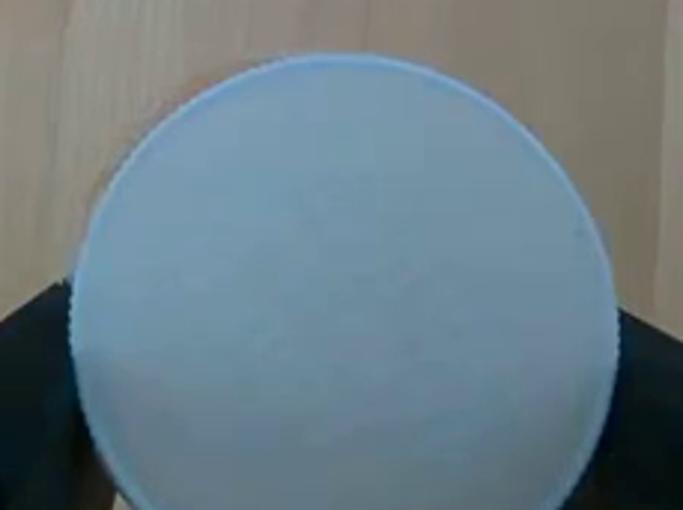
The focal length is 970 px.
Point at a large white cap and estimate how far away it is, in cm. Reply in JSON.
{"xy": [347, 302], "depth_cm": 8.0}
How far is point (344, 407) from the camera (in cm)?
7.9
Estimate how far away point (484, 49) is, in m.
0.149
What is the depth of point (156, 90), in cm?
15.0
